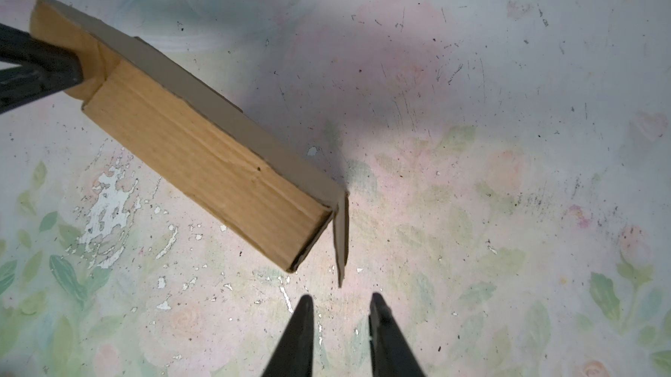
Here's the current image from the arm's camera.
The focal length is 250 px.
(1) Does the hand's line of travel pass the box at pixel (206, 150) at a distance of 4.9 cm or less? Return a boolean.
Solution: False
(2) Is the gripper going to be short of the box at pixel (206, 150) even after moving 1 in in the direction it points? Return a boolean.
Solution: True
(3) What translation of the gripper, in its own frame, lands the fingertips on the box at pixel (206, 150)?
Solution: 7.0 cm to the left, 3.2 cm up, 6.4 cm forward
